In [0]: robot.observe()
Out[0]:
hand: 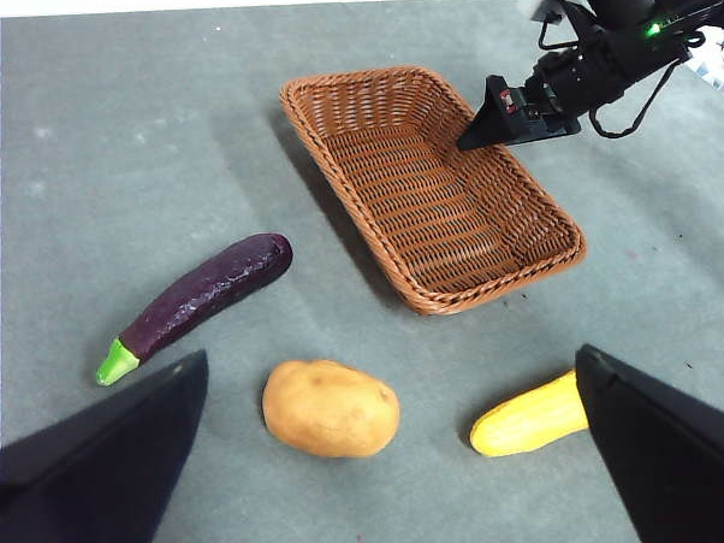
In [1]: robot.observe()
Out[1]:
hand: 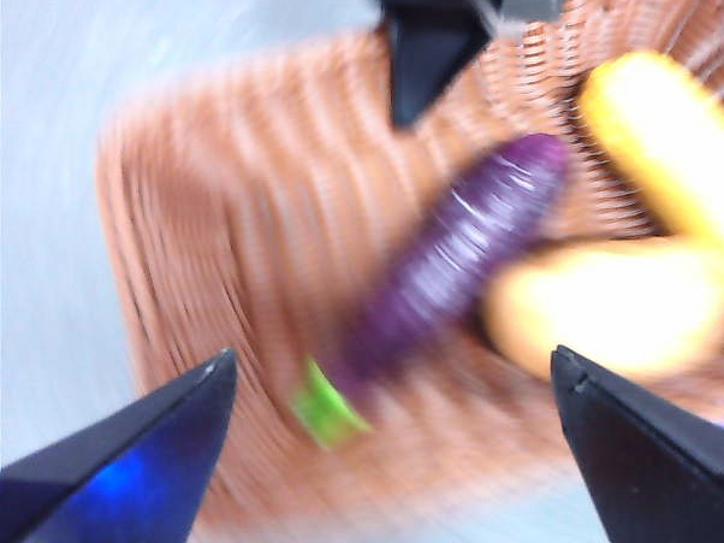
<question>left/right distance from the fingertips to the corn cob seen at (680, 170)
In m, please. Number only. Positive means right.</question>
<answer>0.143</answer>
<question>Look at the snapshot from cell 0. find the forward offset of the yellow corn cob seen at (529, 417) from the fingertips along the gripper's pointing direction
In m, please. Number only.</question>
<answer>0.218</answer>
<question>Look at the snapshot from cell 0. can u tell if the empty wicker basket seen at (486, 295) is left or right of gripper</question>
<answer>right</answer>
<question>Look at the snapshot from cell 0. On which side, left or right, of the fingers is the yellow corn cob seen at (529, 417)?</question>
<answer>right</answer>
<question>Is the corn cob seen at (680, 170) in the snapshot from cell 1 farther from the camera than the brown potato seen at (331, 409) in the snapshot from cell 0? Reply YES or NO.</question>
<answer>NO</answer>
